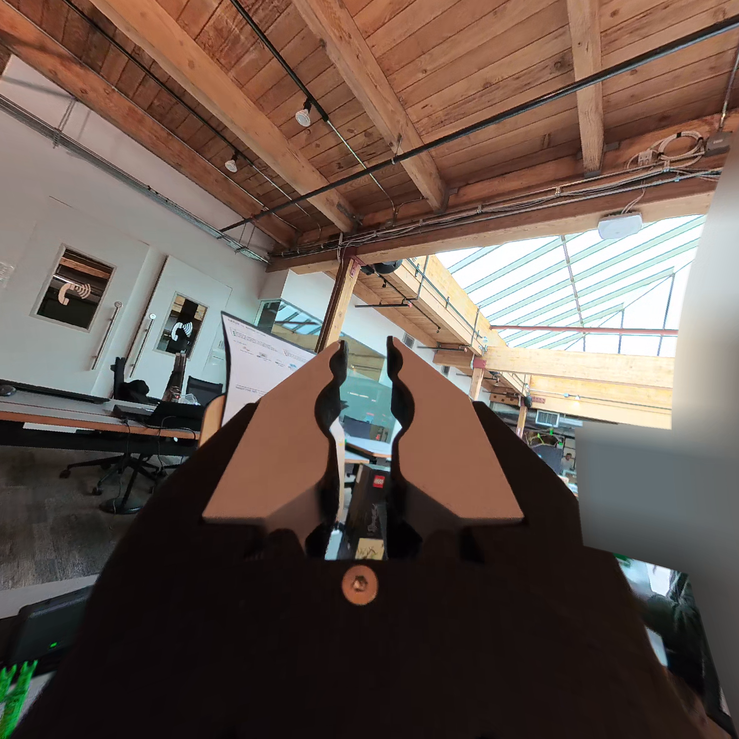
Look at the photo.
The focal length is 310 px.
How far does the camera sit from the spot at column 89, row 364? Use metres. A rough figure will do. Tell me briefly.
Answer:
Approximately 3.6m.
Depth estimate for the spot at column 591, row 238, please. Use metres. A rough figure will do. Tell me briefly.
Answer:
4.3m.
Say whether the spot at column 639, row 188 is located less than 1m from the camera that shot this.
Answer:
No.
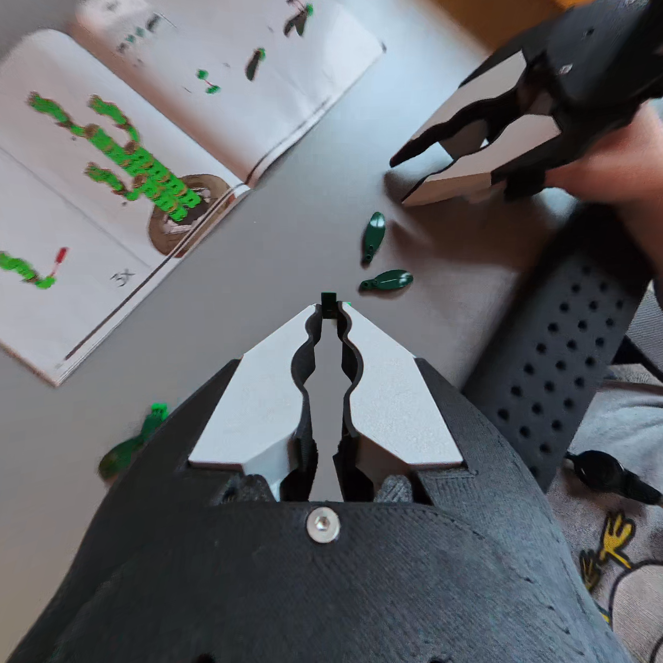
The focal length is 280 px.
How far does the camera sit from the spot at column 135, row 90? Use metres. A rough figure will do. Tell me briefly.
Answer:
Approximately 0.2m.
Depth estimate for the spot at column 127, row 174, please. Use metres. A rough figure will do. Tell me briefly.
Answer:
0.2m.
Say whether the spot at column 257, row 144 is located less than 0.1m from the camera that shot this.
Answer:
No.
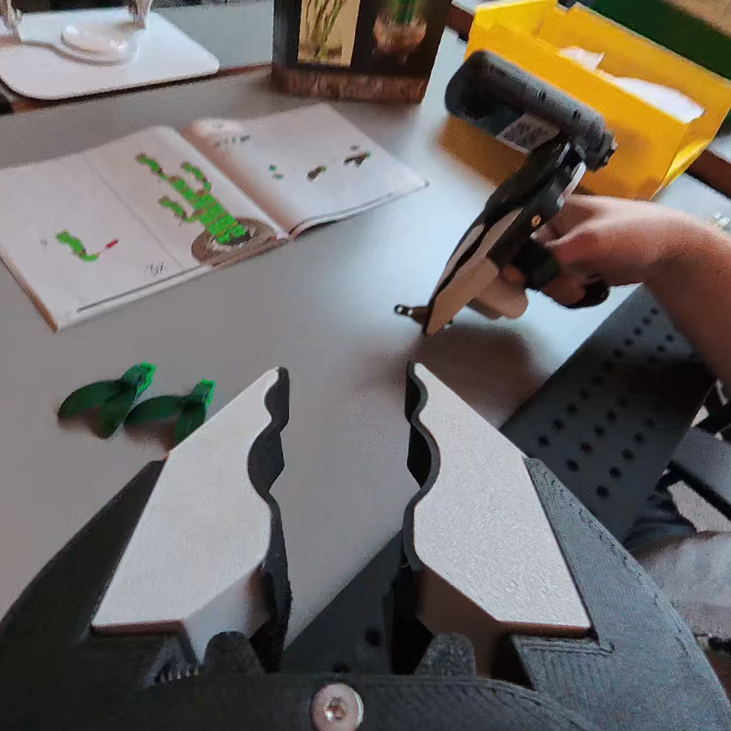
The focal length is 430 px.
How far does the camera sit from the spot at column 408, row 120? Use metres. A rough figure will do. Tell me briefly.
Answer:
Approximately 0.6m.
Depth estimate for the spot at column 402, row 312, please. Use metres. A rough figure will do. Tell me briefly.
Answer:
0.4m.
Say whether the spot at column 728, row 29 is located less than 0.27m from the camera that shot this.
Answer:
No.
